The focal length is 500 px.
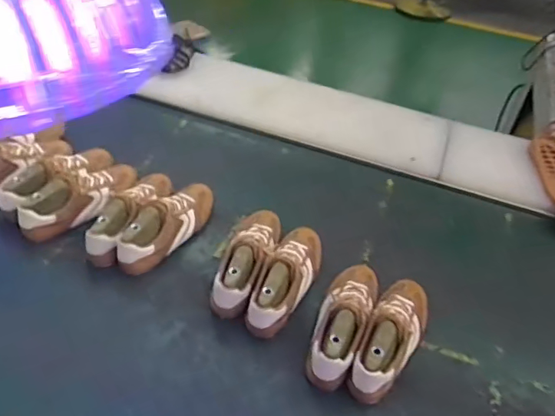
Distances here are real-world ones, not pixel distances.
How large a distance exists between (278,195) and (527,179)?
0.590 metres

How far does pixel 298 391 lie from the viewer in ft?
2.528

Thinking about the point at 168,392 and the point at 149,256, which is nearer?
the point at 168,392

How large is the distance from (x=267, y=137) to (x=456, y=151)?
47.4 cm

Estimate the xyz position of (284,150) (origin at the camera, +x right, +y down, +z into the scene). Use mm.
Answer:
(17, -141, 1220)

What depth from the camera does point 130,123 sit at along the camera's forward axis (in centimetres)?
127.9

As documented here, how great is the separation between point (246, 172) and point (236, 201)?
3.21 inches

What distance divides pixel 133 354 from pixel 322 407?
0.992 feet

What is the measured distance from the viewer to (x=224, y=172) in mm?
1289

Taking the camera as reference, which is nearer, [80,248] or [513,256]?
[80,248]

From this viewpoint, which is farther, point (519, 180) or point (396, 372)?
point (519, 180)

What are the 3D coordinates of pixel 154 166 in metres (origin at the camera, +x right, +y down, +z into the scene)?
(-0.313, -0.107, 1.276)

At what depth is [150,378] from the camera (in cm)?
76.2

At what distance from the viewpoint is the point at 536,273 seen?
3.663 feet

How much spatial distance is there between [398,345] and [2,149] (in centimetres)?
86.8

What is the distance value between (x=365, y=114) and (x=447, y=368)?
0.614 m

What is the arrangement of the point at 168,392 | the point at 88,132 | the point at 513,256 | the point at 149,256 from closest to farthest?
1. the point at 168,392
2. the point at 149,256
3. the point at 513,256
4. the point at 88,132

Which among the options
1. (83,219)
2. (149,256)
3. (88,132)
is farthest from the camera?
(88,132)

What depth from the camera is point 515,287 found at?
114.0 cm

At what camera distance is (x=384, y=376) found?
29.04 inches

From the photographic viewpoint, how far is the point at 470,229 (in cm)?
113.2

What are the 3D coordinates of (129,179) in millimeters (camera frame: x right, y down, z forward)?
(-311, -59, 1050)

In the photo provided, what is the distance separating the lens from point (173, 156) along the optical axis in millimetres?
1295
